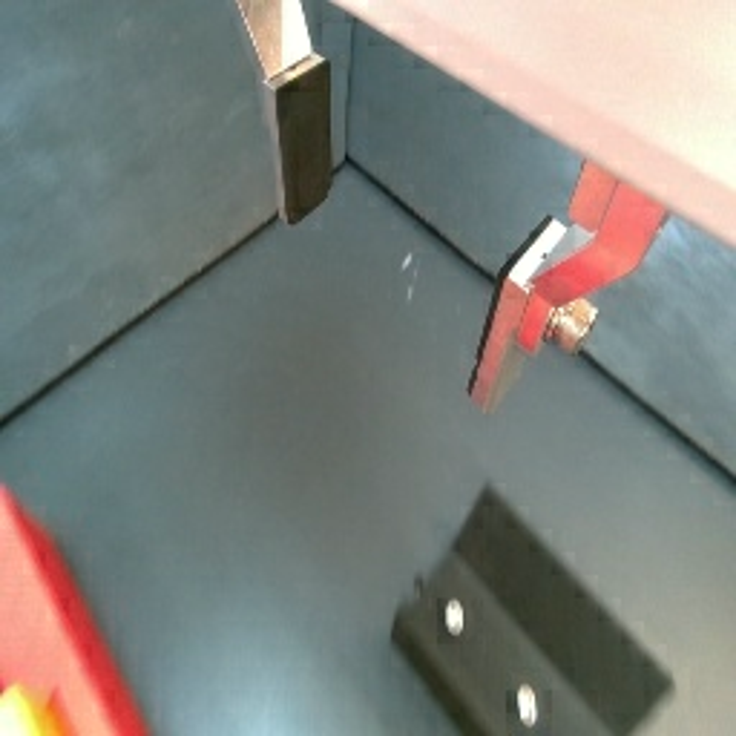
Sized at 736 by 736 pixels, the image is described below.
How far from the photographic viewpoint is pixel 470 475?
31.8 cm

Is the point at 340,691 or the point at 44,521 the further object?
the point at 44,521

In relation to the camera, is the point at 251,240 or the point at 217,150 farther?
the point at 251,240

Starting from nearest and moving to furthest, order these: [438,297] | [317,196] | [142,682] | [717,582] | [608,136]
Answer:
1. [608,136]
2. [317,196]
3. [142,682]
4. [717,582]
5. [438,297]

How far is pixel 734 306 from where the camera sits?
29.8 cm

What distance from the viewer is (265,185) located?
0.427 metres

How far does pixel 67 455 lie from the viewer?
31.6 cm

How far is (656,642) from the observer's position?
0.889ft

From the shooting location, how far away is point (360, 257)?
41.8cm

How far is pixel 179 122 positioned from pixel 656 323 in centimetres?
39.8

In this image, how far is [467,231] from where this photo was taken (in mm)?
410

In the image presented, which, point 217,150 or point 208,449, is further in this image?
point 217,150

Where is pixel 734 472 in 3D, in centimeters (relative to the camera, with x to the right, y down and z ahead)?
(26.6, 5.4, 31.7)

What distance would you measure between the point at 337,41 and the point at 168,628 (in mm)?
417

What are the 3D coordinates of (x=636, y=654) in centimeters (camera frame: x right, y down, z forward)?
(14.6, 11.2, 23.5)

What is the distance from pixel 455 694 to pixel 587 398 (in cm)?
21.3

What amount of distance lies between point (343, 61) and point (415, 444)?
0.310 meters

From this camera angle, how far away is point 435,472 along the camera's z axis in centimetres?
31.9

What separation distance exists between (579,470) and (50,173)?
1.372 ft

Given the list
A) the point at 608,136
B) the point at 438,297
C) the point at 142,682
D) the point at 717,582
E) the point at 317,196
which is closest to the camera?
the point at 608,136

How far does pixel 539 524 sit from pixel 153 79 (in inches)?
15.28

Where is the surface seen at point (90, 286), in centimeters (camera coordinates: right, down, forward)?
(-20.9, -5.0, 34.8)

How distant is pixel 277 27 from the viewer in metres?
0.143
